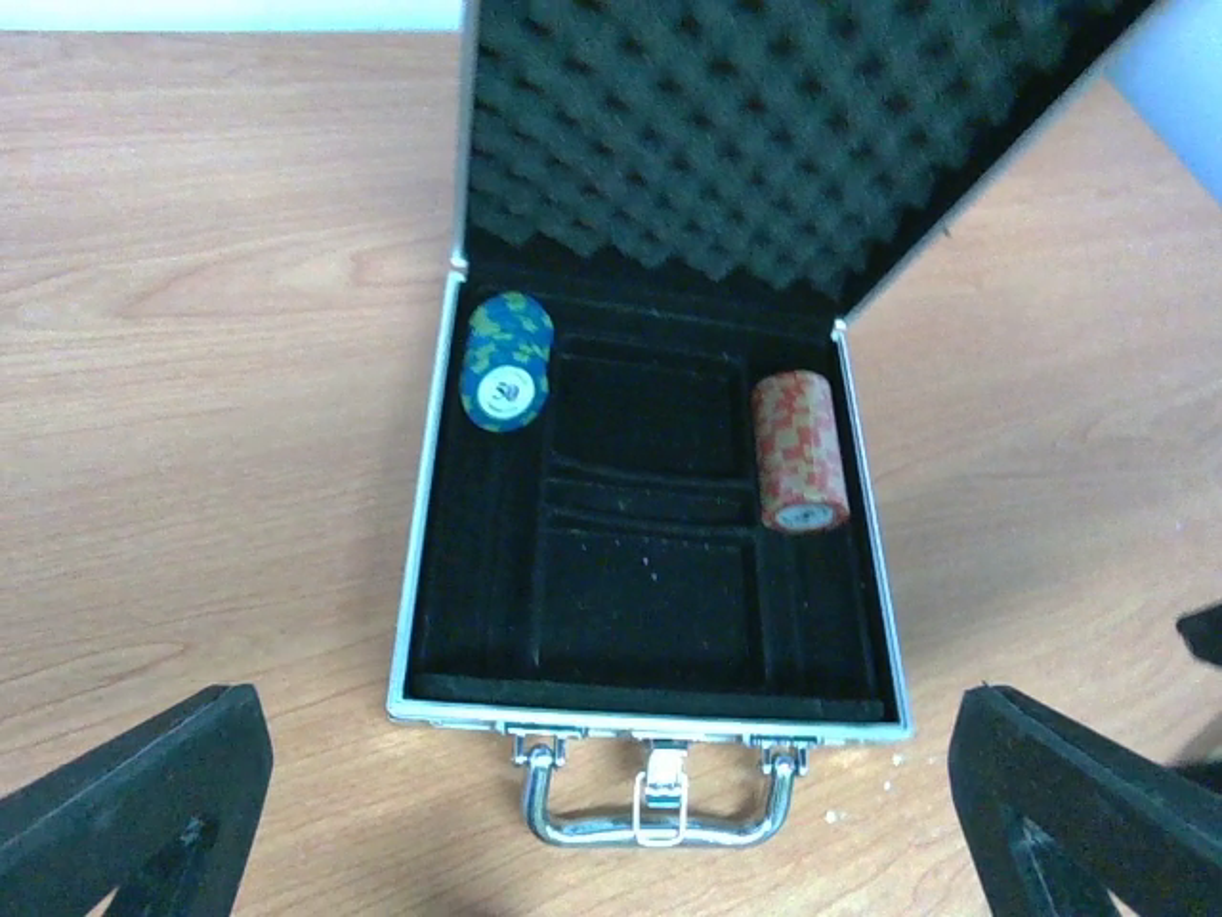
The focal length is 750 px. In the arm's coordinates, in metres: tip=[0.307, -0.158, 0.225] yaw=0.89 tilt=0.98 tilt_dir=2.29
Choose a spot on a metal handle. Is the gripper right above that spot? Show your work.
Metal handle: pixel (659, 788)
Where the gripper would land: (473, 839)
Gap right in the picture ≈ 0.066 m
Gap up in the picture ≈ 0.017 m
Picture right, in the arm's axes = (cos(yaw), sin(yaw)) = (cos(0.89), sin(0.89)) = (0.629, 0.777)
Picture up, in the arm's axes = (-sin(yaw), cos(yaw)) = (-0.777, 0.629)
Move = gap right × picture right + gap up × picture up = 0.066 × (0.629, 0.777) + 0.017 × (-0.777, 0.629) = (0.028, 0.062) m
New position = tip + move = (0.307, -0.158) + (0.028, 0.062) = (0.335, -0.096) m
Distance to move = √(0.028² + 0.062²) = 0.068 m
Lined up (within 0.02 m)? 0.068 ≥ 0.02, so no
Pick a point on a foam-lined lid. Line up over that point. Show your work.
Foam-lined lid: pixel (770, 151)
Where the gripper would land: (473, 839)
Gap right in the picture ≈ 0.086 m
Gap up in the picture ≈ 0.240 m
Picture right, in the arm's axes = (cos(yaw), sin(yaw)) = (cos(0.89), sin(0.89)) = (0.629, 0.777)
Picture up, in the arm's axes = (-sin(yaw), cos(yaw)) = (-0.777, 0.629)
Move = gap right × picture right + gap up × picture up = 0.086 × (0.629, 0.777) + 0.240 × (-0.777, 0.629) = (-0.132, 0.218) m
New position = tip + move = (0.307, -0.158) + (-0.132, 0.218) = (0.175, 0.060) m
Distance to move = √((-0.132)² + 0.218²) = 0.255 m
Lined up before moving (within 0.02 m)? 0.255 ≥ 0.02, so no
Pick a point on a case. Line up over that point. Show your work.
Case: pixel (701, 176)
Where the gripper would land: (473, 839)
Gap right in the picture ≈ 0.065 m
Gap up in the picture ≈ 0.243 m
Picture right, in the arm's axes = (cos(yaw), sin(yaw)) = (cos(0.89), sin(0.89)) = (0.629, 0.777)
Picture up, in the arm's axes = (-sin(yaw), cos(yaw)) = (-0.777, 0.629)
Move = gap right × picture right + gap up × picture up = 0.065 × (0.629, 0.777) + 0.243 × (-0.777, 0.629) = (-0.148, 0.203) m
New position = tip + move = (0.307, -0.158) + (-0.148, 0.203) = (0.159, 0.045) m
Distance to move = √((-0.148)² + 0.203²) = 0.251 m
Lined up before moving (within 0.02 m)? 0.251 ≥ 0.02, so no
